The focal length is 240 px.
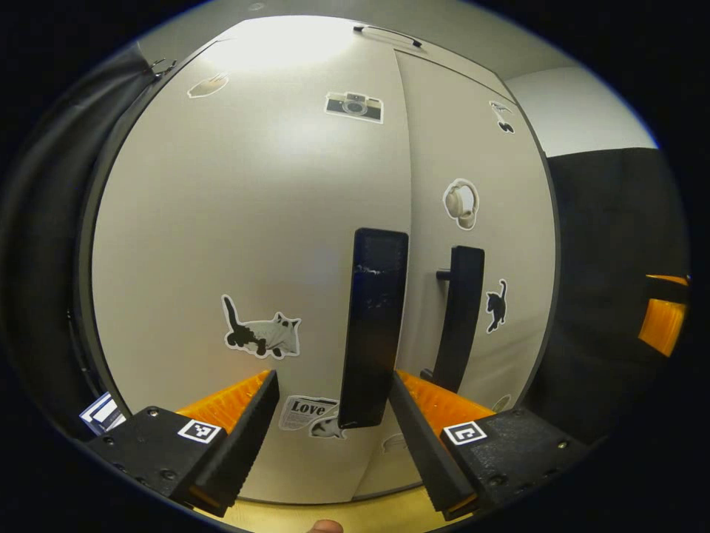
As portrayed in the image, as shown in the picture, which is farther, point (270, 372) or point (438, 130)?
point (438, 130)

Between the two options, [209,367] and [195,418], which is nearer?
[195,418]

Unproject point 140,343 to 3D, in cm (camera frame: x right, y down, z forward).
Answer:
(-15.6, 6.5, 11.0)

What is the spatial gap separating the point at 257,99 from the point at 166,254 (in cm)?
14.8

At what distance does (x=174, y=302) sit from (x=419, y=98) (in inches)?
11.15

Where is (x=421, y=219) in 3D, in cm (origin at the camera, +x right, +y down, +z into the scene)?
(4.9, -3.9, 16.7)

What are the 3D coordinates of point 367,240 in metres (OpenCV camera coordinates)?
(0.007, -0.016, 0.124)

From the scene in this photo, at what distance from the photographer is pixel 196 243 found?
0.405 feet

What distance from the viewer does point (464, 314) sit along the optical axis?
0.433 feet

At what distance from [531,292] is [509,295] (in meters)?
0.05

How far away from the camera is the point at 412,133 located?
0.538 ft

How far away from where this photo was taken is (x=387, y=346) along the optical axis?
12.7 cm

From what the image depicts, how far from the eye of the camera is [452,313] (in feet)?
0.43

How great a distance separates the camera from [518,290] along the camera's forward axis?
0.20 meters

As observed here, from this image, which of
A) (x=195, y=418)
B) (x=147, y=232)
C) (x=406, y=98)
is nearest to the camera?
(x=195, y=418)

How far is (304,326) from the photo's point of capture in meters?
0.14

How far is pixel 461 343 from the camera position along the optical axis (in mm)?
132

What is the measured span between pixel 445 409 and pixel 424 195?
0.525 feet

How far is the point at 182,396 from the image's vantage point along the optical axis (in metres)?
0.12

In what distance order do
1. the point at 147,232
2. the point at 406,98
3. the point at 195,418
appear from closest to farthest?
the point at 195,418 → the point at 147,232 → the point at 406,98

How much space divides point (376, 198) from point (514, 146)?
22.5 cm

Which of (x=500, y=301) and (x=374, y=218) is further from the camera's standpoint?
(x=500, y=301)

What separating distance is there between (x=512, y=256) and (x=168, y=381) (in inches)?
12.79
